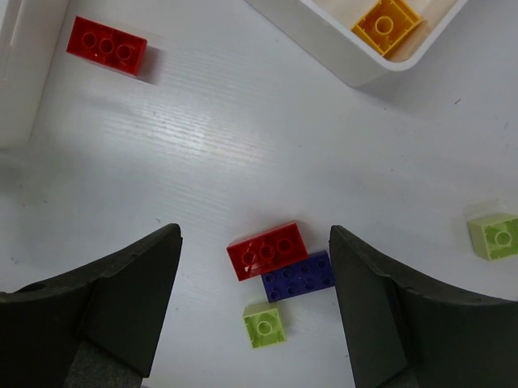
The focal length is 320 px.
Shifting my gaze from the purple lego at (310, 275) to the red lego at (95, 42) in this shot, do my eyes move left or right?
A. right
B. left
-> B
Seen from the reverse side of a transparent slide of this photo, which side of the purple lego at (310, 275) is the red lego at (95, 42) on: left or right?
A. right
B. left
-> A
